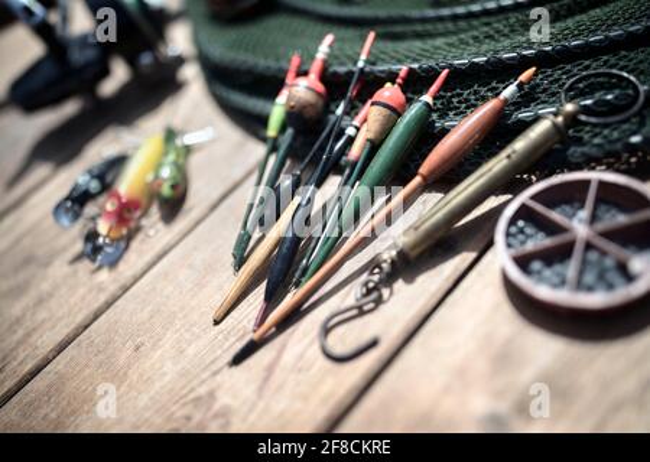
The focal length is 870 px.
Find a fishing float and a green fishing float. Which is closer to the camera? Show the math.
Fishing float: at (413, 186), depth ≈ 38.8 cm
Green fishing float: at (270, 149), depth ≈ 43.9 cm
Compare the depths: 38.8 < 43.9
Answer: fishing float
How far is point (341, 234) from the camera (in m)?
0.391
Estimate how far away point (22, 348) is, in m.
0.434
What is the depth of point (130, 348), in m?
0.405
